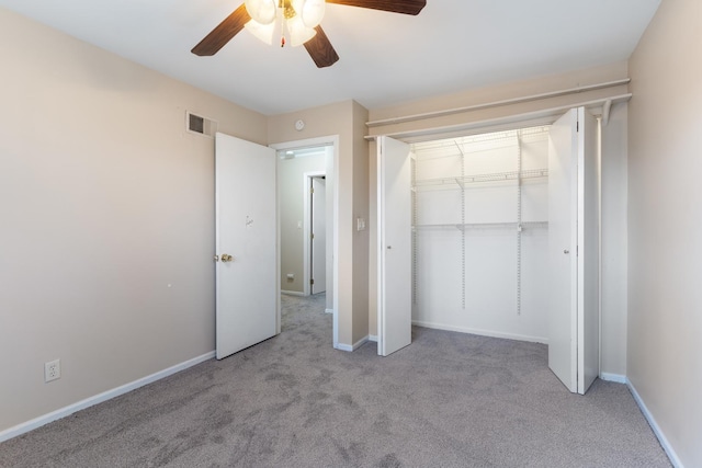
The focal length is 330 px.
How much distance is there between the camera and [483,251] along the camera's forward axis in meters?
3.75

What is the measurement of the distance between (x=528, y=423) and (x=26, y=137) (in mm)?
3460

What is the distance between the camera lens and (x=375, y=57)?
2.48 metres

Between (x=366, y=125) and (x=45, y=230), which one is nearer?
(x=45, y=230)

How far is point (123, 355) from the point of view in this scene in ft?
7.98

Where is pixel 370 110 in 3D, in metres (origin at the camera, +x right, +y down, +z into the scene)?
(0.21, -1.32, 3.56)

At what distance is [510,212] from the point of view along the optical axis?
3.58 m

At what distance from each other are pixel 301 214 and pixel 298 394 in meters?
3.95

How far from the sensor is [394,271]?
322 centimetres

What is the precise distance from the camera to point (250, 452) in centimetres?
179

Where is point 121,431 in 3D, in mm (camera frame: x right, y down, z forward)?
(-1362, 1170, 1977)

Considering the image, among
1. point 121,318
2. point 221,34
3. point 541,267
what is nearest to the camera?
point 221,34

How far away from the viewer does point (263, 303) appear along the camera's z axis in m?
3.52

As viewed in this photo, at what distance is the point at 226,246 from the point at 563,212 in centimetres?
284

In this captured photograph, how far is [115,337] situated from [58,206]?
97 cm

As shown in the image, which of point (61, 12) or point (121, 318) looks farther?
point (121, 318)

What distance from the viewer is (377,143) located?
3.08 m

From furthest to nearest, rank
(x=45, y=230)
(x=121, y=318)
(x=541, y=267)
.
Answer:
(x=541, y=267) > (x=121, y=318) > (x=45, y=230)

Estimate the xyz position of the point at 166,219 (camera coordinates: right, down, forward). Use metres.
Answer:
(-1.50, -0.12, 2.71)

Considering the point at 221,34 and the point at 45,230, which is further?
the point at 45,230

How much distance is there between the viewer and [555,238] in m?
2.68

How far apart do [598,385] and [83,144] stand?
4.05 m

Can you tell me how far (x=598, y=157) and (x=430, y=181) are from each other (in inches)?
67.5
